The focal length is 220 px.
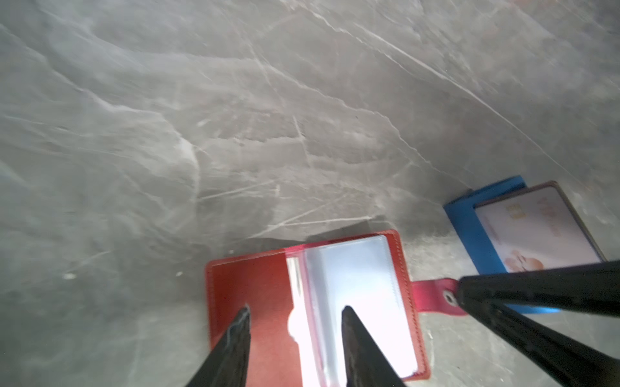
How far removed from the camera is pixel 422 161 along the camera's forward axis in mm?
222

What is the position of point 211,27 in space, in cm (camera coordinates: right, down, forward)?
(-8.7, -15.0, 20.8)

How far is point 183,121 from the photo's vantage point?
183 mm

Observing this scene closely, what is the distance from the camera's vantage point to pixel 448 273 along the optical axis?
201 mm

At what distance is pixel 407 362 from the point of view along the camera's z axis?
0.171 metres

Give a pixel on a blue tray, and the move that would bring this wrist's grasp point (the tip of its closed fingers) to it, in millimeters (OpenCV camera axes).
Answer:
[470,228], offset (158, -20, 109)

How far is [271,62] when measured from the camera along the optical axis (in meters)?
0.212

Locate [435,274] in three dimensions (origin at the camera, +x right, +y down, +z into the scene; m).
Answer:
(0.122, 0.069, 0.198)

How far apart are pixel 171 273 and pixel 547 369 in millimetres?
210

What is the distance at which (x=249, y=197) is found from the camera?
0.180m

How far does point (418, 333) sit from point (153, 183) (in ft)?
0.783

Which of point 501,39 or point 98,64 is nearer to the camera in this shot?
point 98,64

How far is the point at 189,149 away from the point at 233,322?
0.142m

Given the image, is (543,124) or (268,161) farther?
(543,124)

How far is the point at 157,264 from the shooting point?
157 millimetres

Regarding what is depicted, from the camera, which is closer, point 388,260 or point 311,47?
point 388,260

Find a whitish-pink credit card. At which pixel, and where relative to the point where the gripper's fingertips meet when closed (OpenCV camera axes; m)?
(533, 231), offset (0.190, -0.021, 0.082)

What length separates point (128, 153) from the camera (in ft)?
0.555

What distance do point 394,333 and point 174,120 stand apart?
0.243m
